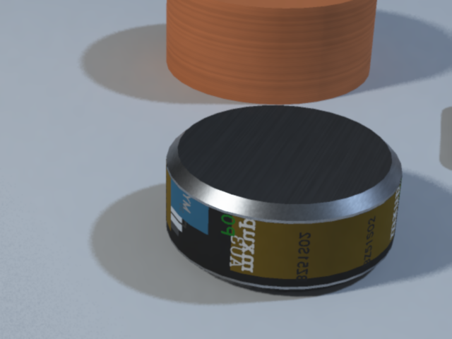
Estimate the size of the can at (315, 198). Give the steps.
Real size ≈ 8.2 cm
Edges: (166, 198), (398, 198)
Size in pixels = 398 − 166 = 232 px
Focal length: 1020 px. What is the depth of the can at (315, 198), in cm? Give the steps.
Depth = focal length × real size ÷ size in pixels = 1020 × 8.2 ÷ 232 = 36.1 cm
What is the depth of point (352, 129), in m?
0.384
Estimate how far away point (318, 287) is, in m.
0.348
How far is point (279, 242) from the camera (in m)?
0.336
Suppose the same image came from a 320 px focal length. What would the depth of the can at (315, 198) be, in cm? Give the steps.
Depth = focal length × real size ÷ size in pixels = 320 × 8.2 ÷ 232 = 11.3 cm
